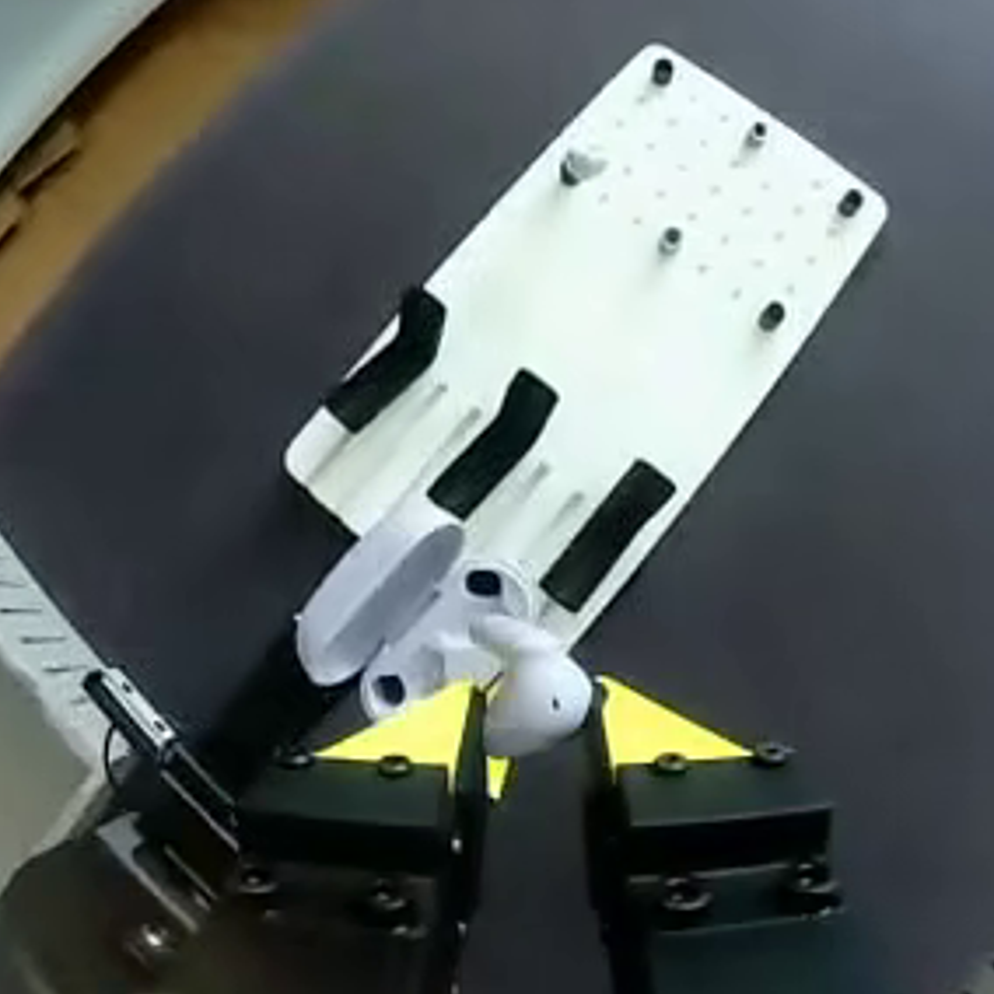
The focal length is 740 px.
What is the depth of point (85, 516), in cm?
33.5
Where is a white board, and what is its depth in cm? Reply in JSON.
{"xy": [652, 344], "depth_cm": 34.3}
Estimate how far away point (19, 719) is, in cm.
31.4
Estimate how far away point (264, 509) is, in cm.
33.5
